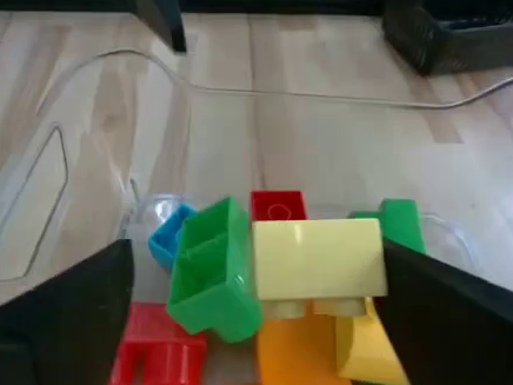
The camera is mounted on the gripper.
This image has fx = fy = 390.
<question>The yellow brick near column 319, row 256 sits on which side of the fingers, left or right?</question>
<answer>The answer is right.</answer>
